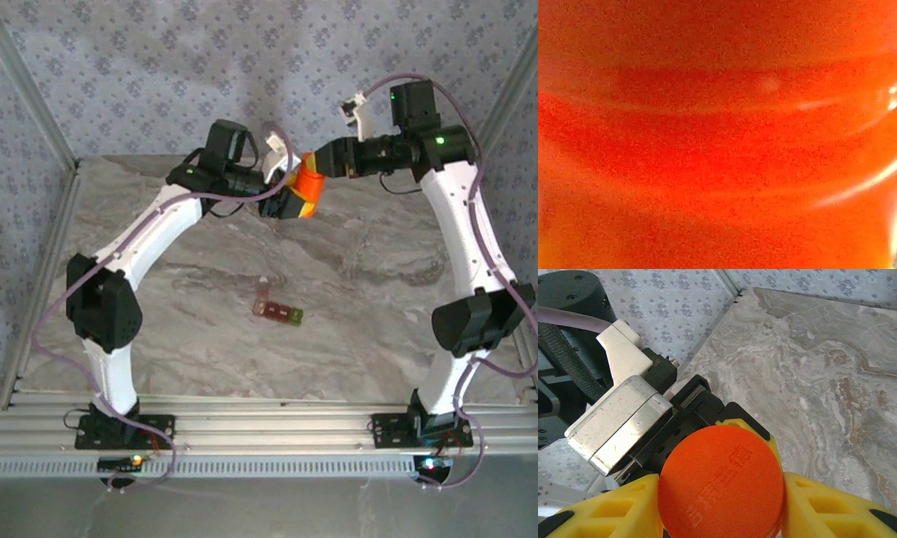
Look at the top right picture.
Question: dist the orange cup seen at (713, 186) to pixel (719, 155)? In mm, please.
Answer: 4 mm.

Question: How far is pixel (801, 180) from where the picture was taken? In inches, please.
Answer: 1.8 in.

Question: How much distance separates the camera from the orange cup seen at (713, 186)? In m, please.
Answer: 0.045 m.

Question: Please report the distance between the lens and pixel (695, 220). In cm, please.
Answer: 4.4 cm.

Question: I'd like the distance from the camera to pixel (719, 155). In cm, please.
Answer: 4.7 cm.

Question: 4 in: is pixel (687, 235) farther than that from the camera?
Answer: No.

